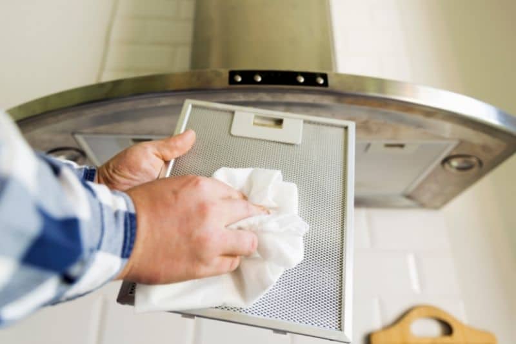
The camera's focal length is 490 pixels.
- Do you know how wide the metal mesh grease filter located at (316, 208) is in centimetres? Round it. Tell me briefly.
- Somewhere near 22cm.
- How far into the scene is the metal mesh grease filter located at (316, 208), counting from the camera in centimetres? Round it. Tell me briefly.
- About 60cm.
- Before I go further, how long is the black control panel in centimetres? Round it. Answer in a sentence.
- I'd put the black control panel at 14cm.
